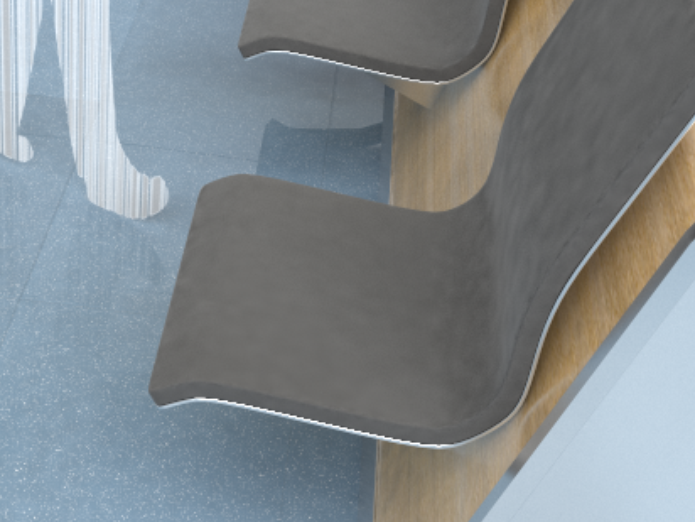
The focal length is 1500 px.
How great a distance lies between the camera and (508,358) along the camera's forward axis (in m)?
1.73

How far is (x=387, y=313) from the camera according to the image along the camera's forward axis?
1959 mm

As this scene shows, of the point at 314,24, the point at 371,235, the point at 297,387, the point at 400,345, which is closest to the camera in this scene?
the point at 297,387

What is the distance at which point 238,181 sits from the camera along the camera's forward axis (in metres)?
2.15

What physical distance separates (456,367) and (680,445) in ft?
1.01

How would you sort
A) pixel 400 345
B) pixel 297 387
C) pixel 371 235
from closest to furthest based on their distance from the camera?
1. pixel 297 387
2. pixel 400 345
3. pixel 371 235

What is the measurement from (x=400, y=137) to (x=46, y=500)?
1172 mm

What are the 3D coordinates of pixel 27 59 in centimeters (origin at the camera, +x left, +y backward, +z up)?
(60, -275, 37)

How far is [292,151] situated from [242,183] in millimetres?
936

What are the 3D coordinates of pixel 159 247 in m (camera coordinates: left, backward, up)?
(0.35, -2.73, 0.02)

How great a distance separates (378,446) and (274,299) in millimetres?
425

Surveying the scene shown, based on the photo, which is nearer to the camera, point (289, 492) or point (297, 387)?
point (297, 387)

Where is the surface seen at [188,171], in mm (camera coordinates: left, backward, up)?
(318, -2964, 178)

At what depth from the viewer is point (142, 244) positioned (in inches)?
107

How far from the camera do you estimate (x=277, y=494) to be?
2217 millimetres

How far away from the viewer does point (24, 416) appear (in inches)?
90.3

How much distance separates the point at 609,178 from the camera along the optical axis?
5.26 ft

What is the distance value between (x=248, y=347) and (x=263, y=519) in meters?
0.43

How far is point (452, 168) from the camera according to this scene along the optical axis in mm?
2516

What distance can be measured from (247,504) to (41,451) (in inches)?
12.7

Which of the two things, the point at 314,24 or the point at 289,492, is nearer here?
the point at 289,492

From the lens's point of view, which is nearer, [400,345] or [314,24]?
[400,345]

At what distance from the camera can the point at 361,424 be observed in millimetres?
1784
